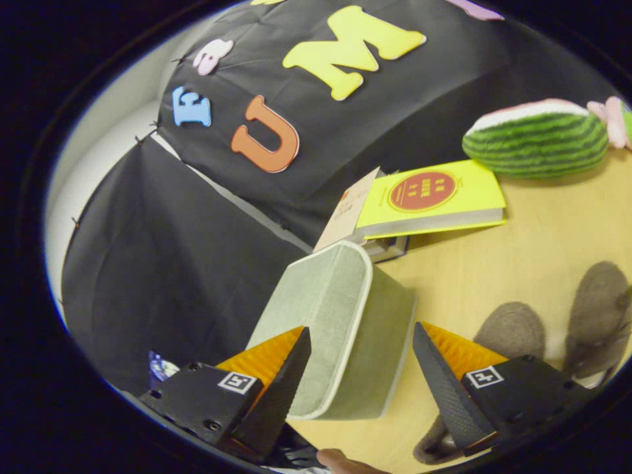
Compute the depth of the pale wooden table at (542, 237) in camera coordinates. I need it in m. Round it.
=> ~0.17 meters
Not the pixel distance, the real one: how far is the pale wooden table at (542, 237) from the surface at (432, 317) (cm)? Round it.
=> ~22 centimeters
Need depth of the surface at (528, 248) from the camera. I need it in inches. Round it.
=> ~7 inches
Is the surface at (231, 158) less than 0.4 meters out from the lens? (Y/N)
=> N
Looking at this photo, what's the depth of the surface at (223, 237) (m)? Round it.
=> ~1.04 meters
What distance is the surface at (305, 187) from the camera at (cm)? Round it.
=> ~86 centimeters
